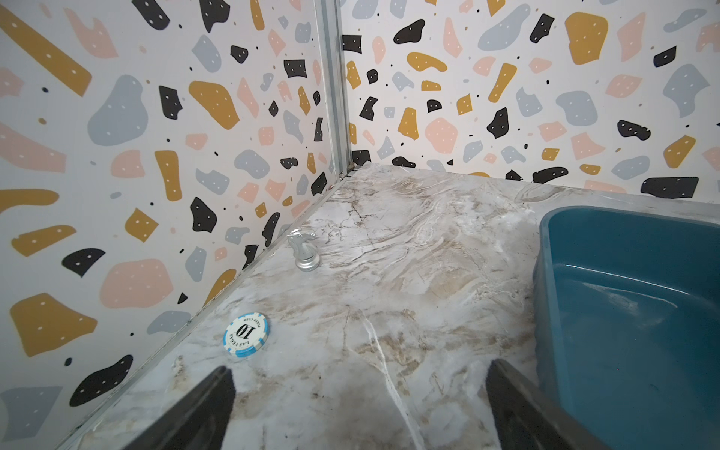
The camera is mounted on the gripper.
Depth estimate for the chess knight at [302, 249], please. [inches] The chess knight at [302, 249] sits about 11.1 in away.
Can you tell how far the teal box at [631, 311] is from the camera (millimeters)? It's about 218 mm away.
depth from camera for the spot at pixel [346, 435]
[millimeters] That's 171 mm.
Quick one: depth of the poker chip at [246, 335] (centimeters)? Somewhere near 23.0 cm.
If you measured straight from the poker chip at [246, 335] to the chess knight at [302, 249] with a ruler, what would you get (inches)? My estimate is 3.8 in.
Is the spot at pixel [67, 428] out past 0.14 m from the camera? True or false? True
